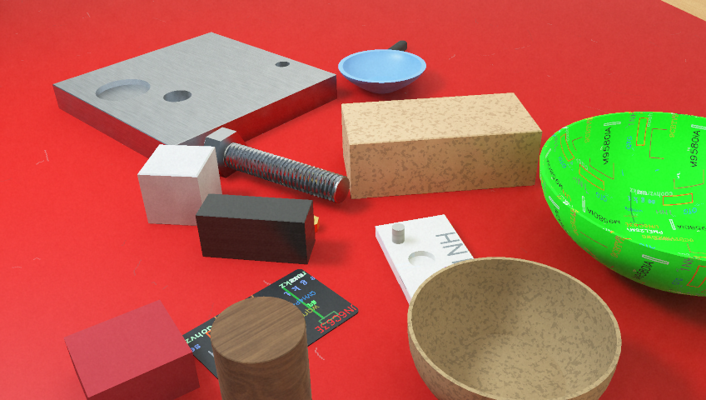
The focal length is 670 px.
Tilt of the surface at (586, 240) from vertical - 24°
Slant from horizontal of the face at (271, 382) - 90°
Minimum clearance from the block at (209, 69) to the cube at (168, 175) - 1.0 inches
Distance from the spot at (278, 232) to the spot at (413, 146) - 4.5 inches
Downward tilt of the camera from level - 33°
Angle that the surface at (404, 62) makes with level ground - 45°
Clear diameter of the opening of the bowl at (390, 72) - 2.9 inches
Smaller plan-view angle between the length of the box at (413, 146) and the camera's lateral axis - 6°
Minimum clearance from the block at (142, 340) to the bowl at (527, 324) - 4.1 inches
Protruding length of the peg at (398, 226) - 0.4 inches
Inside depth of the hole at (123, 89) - 0.2 inches
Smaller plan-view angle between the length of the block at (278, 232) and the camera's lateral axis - 9°
